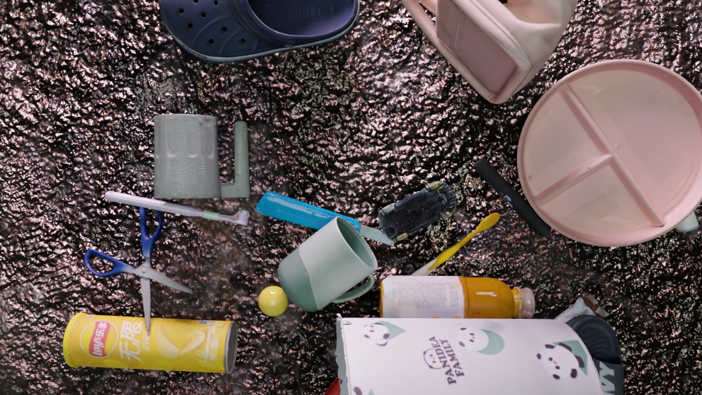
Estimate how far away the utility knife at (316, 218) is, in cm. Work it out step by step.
Edge pixels: (259, 200), (394, 244)
Actual span across the view: about 18.8 cm
Apparent span = sqrt((394 - 259)^2 + (244 - 200)^2) = 142 px
Focal length: about 550 px
Distance from the camera = focal length * actual span / apparent span = 550 * 18.8 / 142 = 72.8 cm
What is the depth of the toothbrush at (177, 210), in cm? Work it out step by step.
Edge pixels: (104, 195), (248, 218)
Actual span across the view: about 19.3 cm
Apparent span = sqrt((248 - 104)^2 + (218 - 195)^2) = 146 px
Distance from the camera = focal length * actual span / apparent span = 550 * 19.3 / 146 = 72.7 cm
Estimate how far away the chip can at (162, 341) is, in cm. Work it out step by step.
Edge pixels: (63, 338), (237, 345)
Actual span across the view: about 23.0 cm
Apparent span = sqrt((237 - 63)^2 + (345 - 338)^2) = 174 px
Distance from the camera = focal length * actual span / apparent span = 550 * 23.0 / 174 = 72.7 cm
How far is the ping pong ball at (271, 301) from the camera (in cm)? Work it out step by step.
Edge pixels: (273, 285), (273, 316)
Actual span across the view: about 4.2 cm
Apparent span = 316 - 285 = 31 px
Distance from the camera = focal length * actual span / apparent span = 550 * 4.2 / 31 = 74.5 cm
